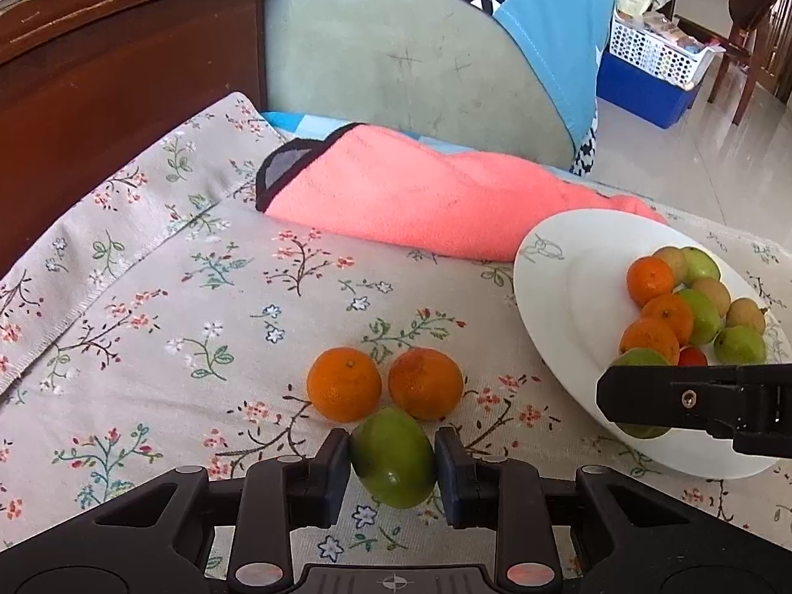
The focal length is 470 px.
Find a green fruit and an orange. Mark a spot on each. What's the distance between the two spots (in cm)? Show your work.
Green fruit: at (394, 463), depth ≈ 13.3 cm
Orange: at (341, 381), depth ≈ 18.4 cm
Gap across the image ≈ 2.8 cm
Depth gap = 18.4 − 13.3 = 5.1 cm
Distance = √(gap across the image² + depth gap²) = √(2.8² + 5.1²) = 5.8 cm
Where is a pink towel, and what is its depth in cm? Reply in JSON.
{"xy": [369, 182], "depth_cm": 28.2}
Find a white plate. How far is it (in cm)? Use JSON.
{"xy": [569, 269], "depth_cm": 26.3}
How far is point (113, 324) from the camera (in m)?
0.223
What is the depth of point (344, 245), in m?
0.278
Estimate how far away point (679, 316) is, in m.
0.213
